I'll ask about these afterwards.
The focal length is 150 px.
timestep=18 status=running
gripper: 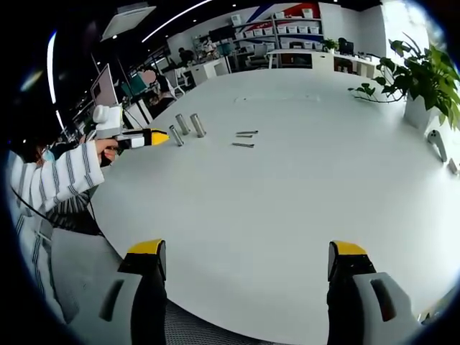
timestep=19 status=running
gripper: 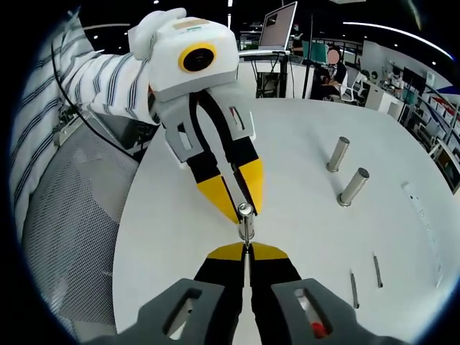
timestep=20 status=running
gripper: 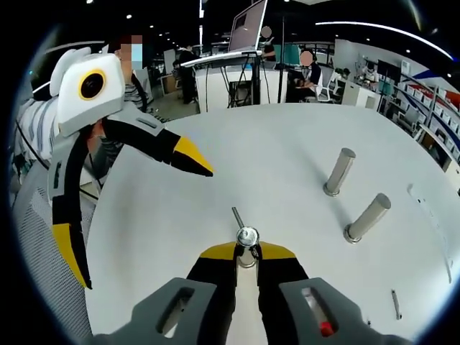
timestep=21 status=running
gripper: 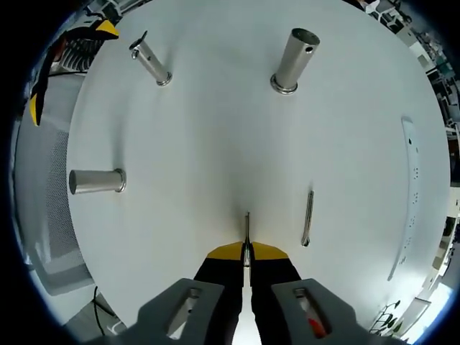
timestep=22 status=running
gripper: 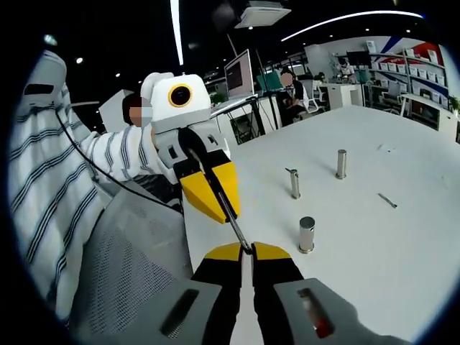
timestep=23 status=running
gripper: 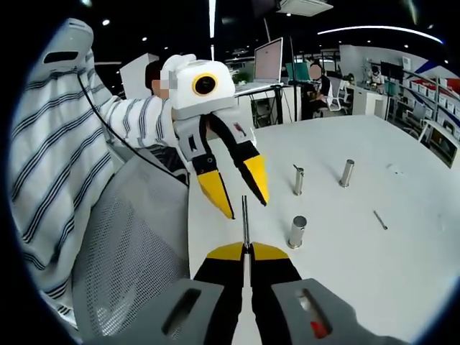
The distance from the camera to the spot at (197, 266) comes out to 21.6 centimeters.
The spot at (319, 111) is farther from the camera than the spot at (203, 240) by 183.9 centimeters.
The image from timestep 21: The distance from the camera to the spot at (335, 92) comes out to 12.3 centimeters.
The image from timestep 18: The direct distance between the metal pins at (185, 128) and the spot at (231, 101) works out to 21.3 centimeters.
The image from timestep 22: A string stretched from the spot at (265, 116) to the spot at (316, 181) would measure 195.7 centimeters.
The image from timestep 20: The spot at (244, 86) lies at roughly 225.7 centimeters from the camera.
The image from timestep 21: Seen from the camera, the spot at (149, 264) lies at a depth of 12.8 centimeters.
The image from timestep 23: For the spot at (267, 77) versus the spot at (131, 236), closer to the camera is the spot at (131, 236).
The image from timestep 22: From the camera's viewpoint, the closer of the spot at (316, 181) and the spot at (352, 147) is the spot at (316, 181).
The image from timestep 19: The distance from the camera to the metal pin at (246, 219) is 13.0 centimeters.
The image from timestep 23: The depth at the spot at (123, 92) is 298.6 centimeters.
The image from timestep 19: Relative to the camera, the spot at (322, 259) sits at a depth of 14.4 centimeters.
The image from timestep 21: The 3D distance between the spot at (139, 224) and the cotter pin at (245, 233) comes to 11.0 centimeters.
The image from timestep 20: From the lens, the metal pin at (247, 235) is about 9.0 centimeters away.
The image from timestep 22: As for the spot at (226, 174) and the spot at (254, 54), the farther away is the spot at (254, 54).
